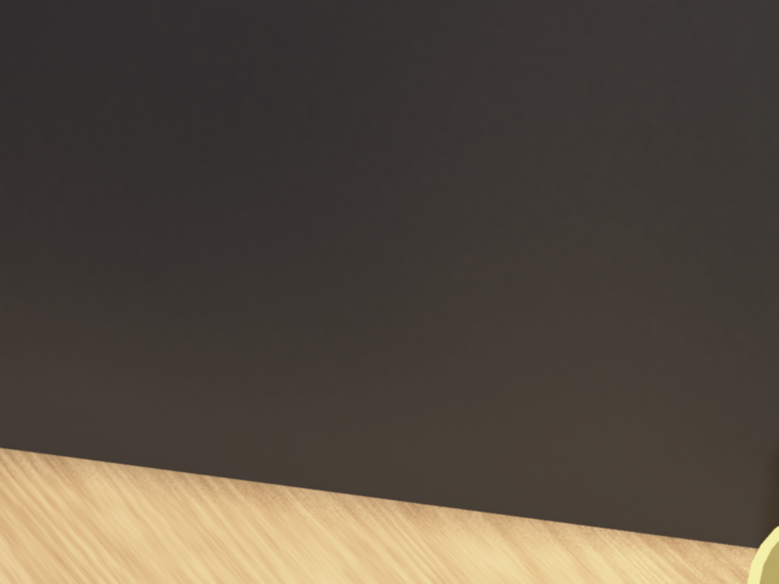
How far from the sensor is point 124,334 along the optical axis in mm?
1002

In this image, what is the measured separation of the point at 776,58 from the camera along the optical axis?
895 millimetres

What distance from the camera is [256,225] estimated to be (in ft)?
3.170

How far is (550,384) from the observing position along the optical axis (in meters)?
0.979

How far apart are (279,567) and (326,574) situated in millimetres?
15

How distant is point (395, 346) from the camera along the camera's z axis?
98.3 centimetres

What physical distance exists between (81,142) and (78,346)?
3.09 inches

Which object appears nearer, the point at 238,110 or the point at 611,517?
the point at 238,110

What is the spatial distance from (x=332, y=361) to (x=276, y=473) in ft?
0.170

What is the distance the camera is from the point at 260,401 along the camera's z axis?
100.6 cm

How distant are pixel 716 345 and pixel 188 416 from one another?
0.571ft

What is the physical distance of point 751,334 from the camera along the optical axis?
37.49 inches

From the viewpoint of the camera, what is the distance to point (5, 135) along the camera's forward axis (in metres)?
0.966

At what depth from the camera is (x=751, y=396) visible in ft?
3.168

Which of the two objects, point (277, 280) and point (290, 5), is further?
point (277, 280)

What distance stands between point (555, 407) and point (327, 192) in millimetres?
100

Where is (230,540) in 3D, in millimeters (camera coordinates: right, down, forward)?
(-50, 78, 1004)

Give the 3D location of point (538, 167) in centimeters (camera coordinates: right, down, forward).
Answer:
(4.3, -3.6, 93.3)

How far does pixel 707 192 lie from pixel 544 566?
0.459 feet

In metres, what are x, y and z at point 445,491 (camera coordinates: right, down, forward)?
(0.018, 0.063, 1.013)
